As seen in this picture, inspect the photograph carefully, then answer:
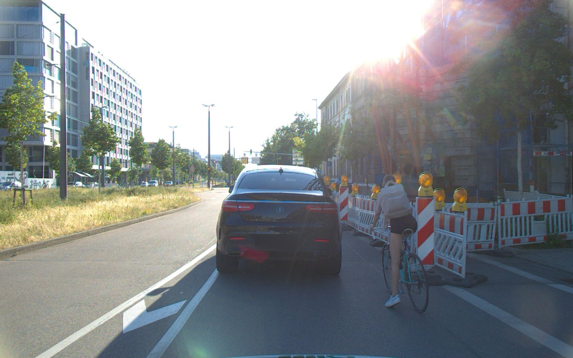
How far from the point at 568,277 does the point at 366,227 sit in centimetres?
559

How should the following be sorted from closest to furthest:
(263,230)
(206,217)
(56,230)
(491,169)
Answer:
(263,230) → (56,230) → (206,217) → (491,169)

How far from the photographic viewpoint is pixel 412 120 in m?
14.8

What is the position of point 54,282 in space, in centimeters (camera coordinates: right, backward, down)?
(-344, -700, 147)

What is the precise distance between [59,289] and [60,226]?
6.25 metres

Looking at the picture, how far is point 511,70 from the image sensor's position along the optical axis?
11.3 meters

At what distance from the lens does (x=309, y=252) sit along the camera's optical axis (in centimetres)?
700

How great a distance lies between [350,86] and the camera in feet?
172

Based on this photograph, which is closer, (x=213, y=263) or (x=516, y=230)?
(x=213, y=263)

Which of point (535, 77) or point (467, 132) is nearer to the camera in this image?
point (535, 77)

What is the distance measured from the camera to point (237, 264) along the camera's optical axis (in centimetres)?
761

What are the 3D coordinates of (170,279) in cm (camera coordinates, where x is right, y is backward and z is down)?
(-183, -734, 149)

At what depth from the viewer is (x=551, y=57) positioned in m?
11.1

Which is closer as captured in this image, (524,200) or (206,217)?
(524,200)

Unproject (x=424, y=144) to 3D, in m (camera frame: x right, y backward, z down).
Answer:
(4.19, -15.18, -0.96)

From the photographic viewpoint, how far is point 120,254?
9.45 meters

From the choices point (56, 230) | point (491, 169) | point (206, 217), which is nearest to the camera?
point (56, 230)

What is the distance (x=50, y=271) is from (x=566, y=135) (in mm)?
15663

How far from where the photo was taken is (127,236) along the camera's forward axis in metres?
12.4

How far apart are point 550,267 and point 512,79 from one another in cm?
444

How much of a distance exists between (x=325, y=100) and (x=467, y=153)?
169ft

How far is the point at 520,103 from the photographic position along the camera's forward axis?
12102mm

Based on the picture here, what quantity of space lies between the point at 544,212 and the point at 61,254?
33.6 ft
